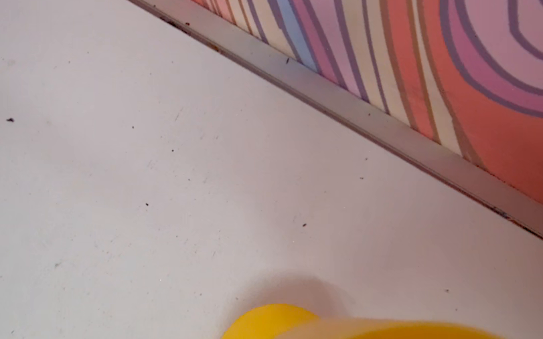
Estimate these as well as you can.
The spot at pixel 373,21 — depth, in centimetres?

30.7 cm.

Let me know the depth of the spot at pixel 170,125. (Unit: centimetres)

29.2 cm.

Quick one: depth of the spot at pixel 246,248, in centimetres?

27.5 cm.

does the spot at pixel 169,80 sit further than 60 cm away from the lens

No.

